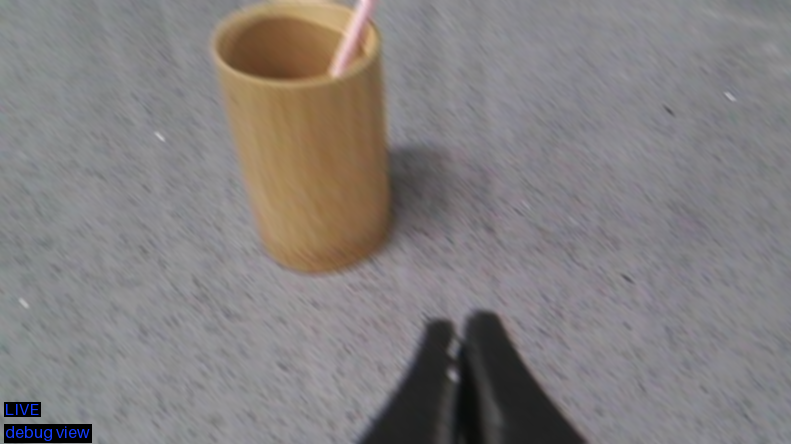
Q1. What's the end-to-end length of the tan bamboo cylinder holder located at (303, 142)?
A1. approximately 14.8cm

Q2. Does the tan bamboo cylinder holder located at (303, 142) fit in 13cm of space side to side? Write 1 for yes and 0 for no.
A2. 1

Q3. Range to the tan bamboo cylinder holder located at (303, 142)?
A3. approximately 33.5cm

